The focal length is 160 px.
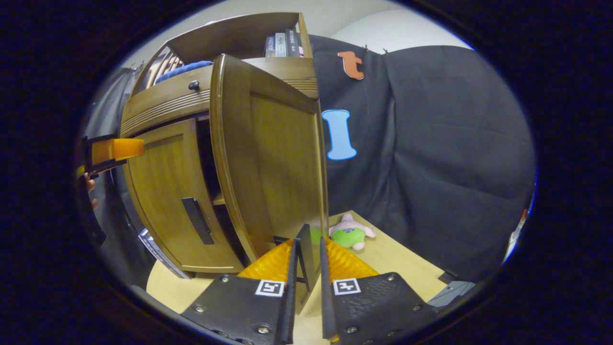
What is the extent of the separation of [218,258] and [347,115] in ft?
2.984

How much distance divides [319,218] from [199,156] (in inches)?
12.74

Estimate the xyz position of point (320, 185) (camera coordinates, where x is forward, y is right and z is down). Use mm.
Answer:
(371, 34, 25)

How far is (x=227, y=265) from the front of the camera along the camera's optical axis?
34.9 cm

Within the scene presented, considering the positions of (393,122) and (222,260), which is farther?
(393,122)

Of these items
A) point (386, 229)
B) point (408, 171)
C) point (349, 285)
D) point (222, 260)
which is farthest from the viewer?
point (386, 229)

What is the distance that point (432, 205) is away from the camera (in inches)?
27.06

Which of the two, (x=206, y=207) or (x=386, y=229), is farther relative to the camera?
(x=386, y=229)

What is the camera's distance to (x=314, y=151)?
0.336 metres

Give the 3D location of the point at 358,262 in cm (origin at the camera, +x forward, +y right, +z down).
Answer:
(9.1, 3.8, 7.2)

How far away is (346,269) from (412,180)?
3.189 ft

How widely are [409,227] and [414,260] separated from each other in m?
0.599

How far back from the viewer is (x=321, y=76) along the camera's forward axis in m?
0.672

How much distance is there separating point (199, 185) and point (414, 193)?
1.070 metres

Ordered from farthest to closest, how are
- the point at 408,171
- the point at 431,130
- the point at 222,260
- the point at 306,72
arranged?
the point at 408,171 > the point at 431,130 > the point at 222,260 > the point at 306,72

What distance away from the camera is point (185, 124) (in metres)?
0.227

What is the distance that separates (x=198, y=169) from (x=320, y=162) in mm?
276

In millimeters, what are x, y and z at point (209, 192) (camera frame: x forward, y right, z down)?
(291, -217, 42)

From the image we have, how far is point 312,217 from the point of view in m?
0.321

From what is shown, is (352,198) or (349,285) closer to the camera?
(349,285)

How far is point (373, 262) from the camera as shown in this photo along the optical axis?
0.436 meters

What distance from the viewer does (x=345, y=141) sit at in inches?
31.03

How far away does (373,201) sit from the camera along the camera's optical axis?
38.03 inches
